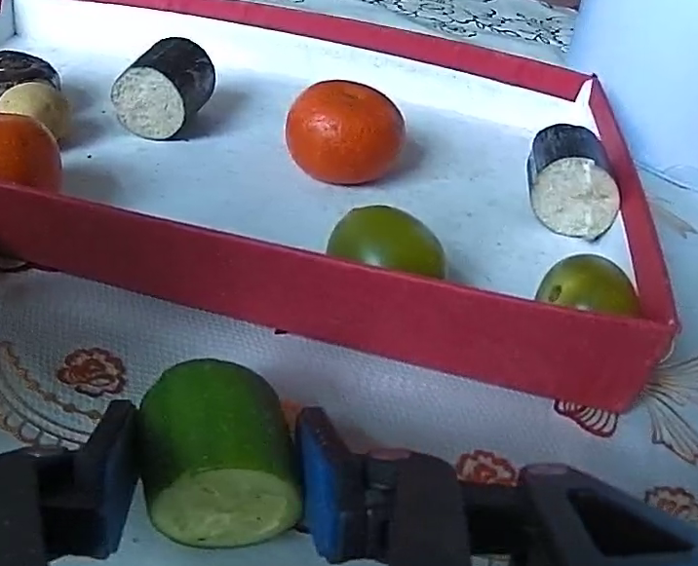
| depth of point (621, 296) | 19.5cm |
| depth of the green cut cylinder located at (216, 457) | 11.9cm |
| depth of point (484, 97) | 33.9cm |
